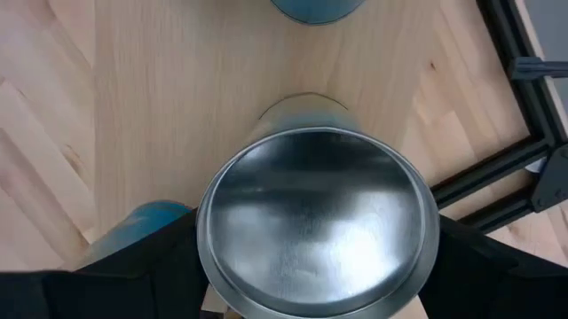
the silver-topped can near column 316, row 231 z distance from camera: 0.082 meters.
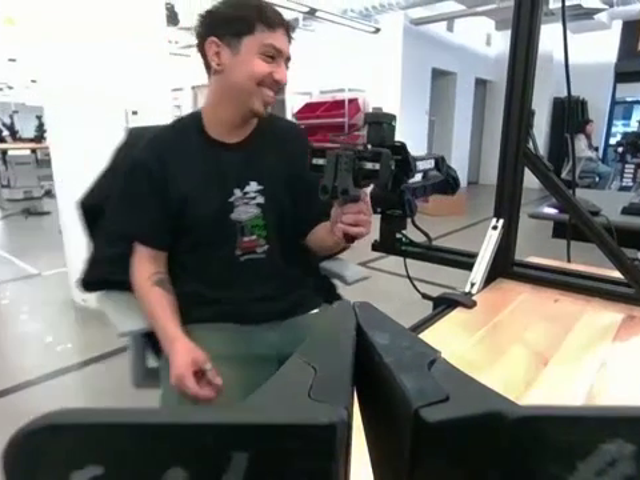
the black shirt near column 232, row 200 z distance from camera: 0.772 meters.
